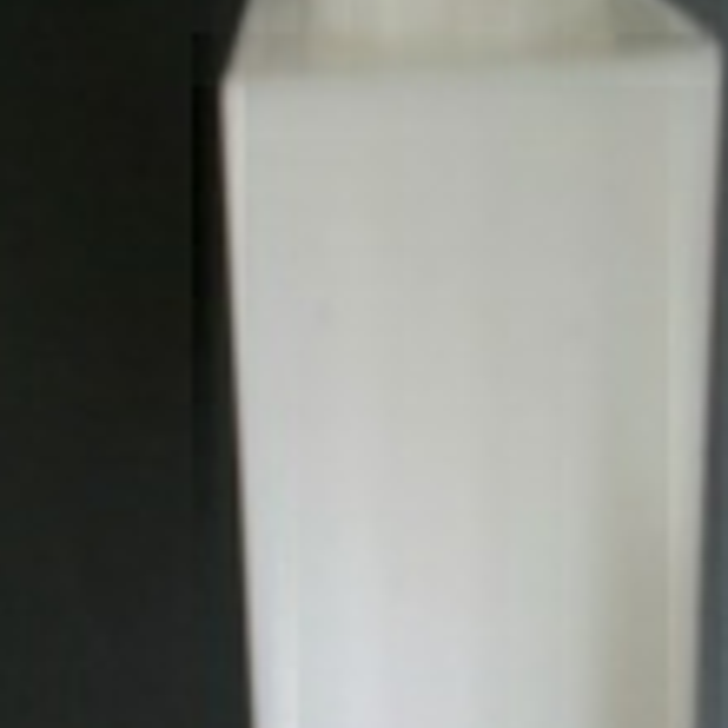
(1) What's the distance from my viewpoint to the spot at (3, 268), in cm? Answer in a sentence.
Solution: From the lens, the spot at (3, 268) is about 16.3 centimeters away.
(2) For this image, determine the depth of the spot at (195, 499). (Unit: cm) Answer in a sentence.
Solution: The camera is separated from the spot at (195, 499) by 16.9 centimeters.
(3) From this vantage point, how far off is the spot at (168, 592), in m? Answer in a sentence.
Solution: The camera is separated from the spot at (168, 592) by 0.172 meters.
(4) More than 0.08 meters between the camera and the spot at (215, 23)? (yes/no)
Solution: yes
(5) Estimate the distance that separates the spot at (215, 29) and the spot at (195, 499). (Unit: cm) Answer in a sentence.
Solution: distance from the spot at (215, 29) to the spot at (195, 499) is roughly 4.2 centimeters
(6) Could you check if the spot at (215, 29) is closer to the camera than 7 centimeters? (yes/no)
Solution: no
